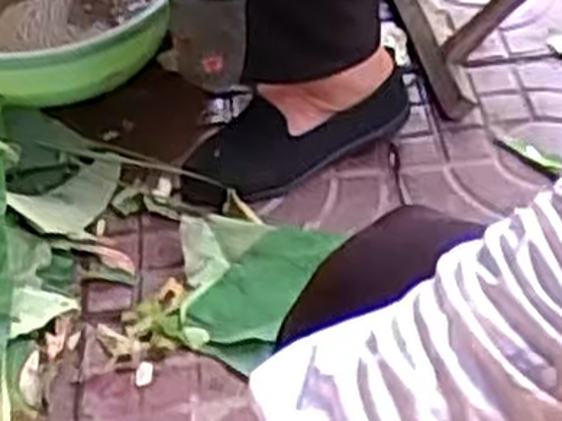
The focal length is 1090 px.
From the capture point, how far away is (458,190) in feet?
3.448

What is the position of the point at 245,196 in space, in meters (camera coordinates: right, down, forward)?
(-0.034, -0.014, 1.047)

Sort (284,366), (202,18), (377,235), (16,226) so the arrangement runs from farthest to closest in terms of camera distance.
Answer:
(16,226) > (202,18) > (377,235) > (284,366)

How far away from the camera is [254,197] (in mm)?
1052

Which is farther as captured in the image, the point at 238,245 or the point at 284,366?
the point at 238,245

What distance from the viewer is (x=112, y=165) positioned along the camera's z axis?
42.71 inches

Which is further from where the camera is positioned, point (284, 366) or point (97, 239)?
point (97, 239)

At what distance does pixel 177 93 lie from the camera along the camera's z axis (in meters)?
1.184

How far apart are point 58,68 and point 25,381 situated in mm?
348

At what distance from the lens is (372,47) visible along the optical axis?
3.200 ft

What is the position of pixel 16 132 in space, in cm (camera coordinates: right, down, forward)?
(-27.2, -8.0, 110.6)

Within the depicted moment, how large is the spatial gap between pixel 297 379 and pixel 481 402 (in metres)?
0.059

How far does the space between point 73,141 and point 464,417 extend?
881mm

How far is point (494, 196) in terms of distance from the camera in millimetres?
1039

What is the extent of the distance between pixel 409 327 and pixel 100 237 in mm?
763

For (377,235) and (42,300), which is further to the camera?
(42,300)

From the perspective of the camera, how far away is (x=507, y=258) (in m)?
0.306

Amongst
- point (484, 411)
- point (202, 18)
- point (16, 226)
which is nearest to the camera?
point (484, 411)

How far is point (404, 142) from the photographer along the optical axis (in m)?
1.103

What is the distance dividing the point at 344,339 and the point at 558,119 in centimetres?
83.8

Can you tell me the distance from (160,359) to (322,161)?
0.878ft

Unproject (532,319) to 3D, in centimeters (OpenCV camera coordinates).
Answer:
(6.7, 2.9, 29.5)

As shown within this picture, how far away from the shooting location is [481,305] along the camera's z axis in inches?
11.85
